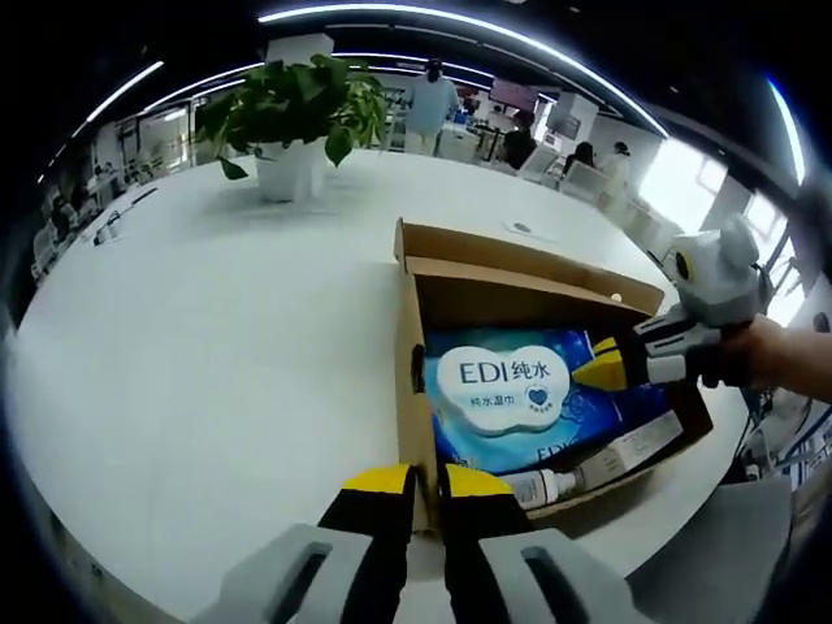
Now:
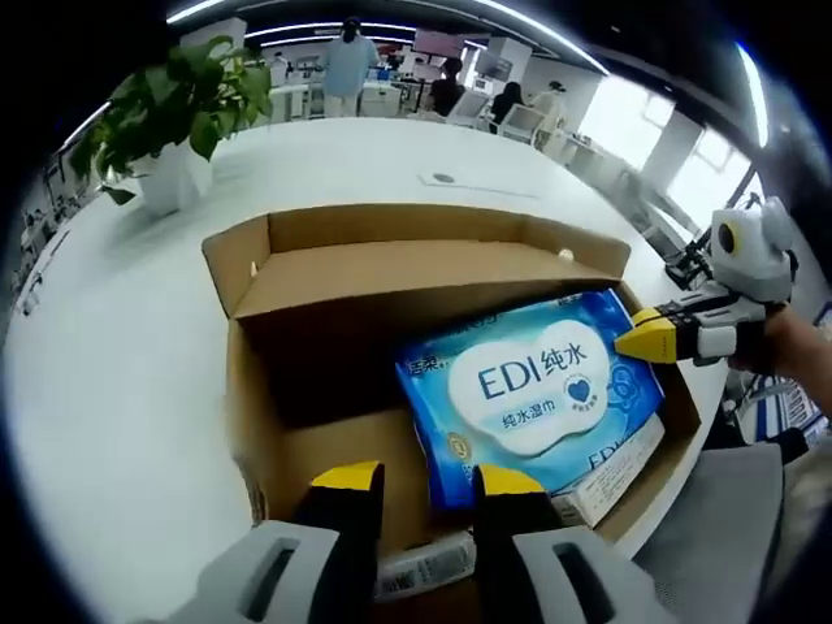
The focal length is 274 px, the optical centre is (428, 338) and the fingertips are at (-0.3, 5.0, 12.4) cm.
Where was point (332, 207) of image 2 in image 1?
[449, 230]
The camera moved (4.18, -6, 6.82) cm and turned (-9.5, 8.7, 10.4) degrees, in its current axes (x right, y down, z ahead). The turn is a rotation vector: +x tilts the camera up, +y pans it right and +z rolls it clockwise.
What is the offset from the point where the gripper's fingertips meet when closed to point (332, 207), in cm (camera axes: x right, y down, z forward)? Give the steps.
In image 1: (449, 230)
Lens distortion: too large to triangulate
Depth by eye ≈ 22.1 cm
Right of the camera ≈ -9.0 cm
Down from the camera ≈ -12.2 cm
From the fingertips = (right, down, depth) − fingertips = (-9.0, -12.2, 22.1) − (-0.3, 5.0, 12.4) = (-8.7, -17.2, 9.7) cm
Is that point where the fingertips would close? no
